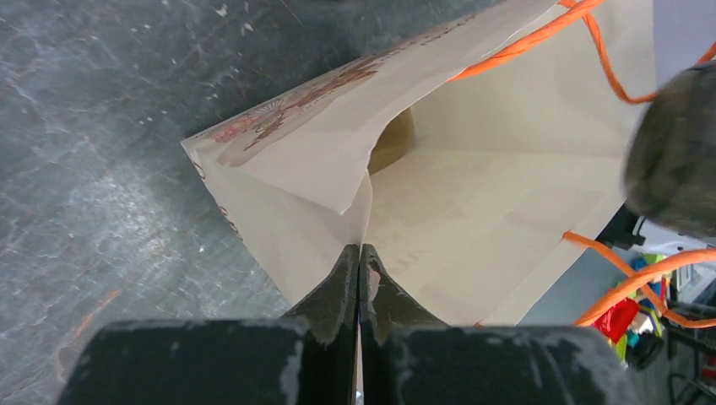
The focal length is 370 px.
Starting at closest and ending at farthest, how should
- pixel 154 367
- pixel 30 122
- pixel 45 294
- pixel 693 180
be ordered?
pixel 154 367 → pixel 693 180 → pixel 30 122 → pixel 45 294

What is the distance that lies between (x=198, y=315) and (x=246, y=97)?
0.755 ft

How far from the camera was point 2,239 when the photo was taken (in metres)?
0.296

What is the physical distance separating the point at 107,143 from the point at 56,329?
175 mm

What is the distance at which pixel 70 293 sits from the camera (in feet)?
1.068

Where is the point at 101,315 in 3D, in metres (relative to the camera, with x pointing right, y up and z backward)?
(-0.247, -0.106, -0.340)

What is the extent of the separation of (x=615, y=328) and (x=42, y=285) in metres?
0.918

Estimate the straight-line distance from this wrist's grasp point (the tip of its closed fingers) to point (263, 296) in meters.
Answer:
0.295

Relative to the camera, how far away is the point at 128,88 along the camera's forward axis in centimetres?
31.2

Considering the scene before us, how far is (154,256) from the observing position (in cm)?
35.0

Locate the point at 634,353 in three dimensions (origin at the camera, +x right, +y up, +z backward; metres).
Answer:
(0.601, -0.334, -0.802)

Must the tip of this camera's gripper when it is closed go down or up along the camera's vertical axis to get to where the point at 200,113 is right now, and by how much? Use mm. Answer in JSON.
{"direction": "up", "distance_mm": 103}

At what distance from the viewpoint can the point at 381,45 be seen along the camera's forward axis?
40.9 centimetres

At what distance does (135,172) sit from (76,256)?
0.295ft

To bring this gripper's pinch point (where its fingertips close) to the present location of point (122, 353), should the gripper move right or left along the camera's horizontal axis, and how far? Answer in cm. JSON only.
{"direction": "left", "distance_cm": 1.9}

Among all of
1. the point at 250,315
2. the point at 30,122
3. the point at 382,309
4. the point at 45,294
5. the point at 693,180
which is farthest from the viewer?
the point at 250,315

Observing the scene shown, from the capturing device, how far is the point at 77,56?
0.293 meters

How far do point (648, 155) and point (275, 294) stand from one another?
36.7cm

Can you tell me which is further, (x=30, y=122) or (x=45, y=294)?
(x=45, y=294)

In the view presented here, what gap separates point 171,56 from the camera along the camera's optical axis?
0.322 metres

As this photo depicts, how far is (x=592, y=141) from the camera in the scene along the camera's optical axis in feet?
0.817

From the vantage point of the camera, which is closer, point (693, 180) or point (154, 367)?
point (154, 367)

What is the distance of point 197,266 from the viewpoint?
37.0cm

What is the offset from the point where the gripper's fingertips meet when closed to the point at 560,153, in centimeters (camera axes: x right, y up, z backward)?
(15.0, 5.6, -12.5)

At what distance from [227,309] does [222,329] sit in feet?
1.311

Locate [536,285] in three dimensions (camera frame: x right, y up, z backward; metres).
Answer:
(0.095, -0.045, -0.201)
